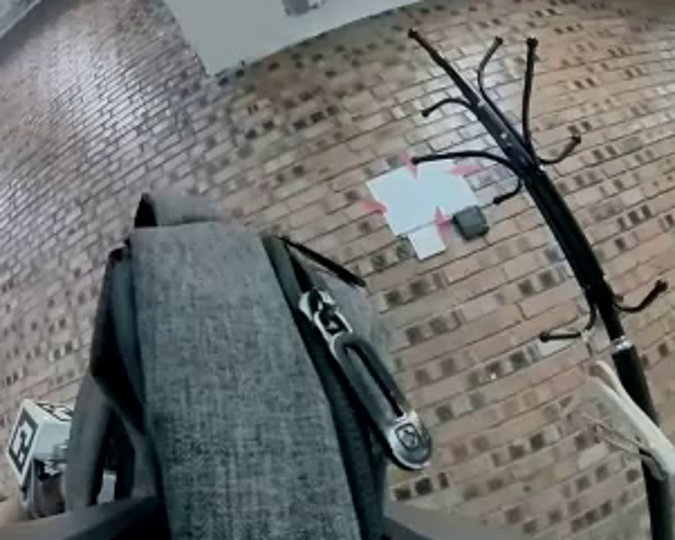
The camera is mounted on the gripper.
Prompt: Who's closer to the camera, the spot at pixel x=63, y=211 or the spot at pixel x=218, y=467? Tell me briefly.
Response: It's the spot at pixel x=218, y=467.

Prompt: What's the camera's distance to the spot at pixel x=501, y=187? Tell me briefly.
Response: Somewhere near 1.12 m.

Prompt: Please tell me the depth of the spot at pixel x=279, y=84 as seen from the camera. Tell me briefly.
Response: 1.34 m.

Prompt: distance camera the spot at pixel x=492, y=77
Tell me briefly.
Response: Depth: 1.27 m.

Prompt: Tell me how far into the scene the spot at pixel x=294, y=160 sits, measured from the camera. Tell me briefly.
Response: The camera is 1.21 m from the spot at pixel x=294, y=160.

